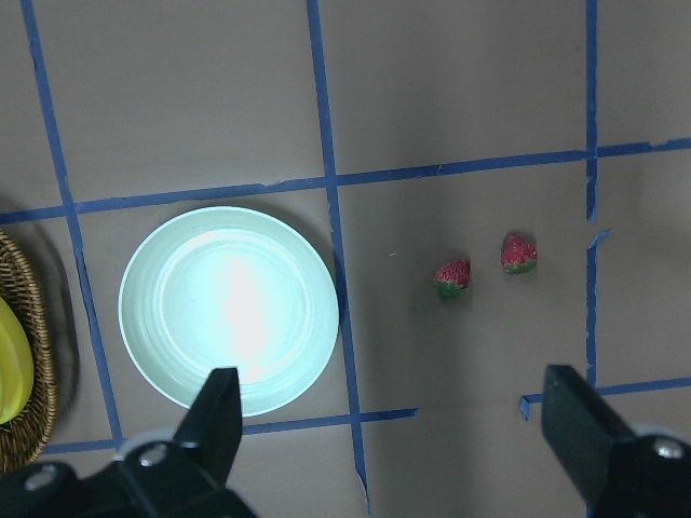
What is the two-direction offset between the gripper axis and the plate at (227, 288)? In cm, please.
left by 13.5, down by 5.3
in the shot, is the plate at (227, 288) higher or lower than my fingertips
higher
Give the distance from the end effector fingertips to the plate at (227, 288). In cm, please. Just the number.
33.3
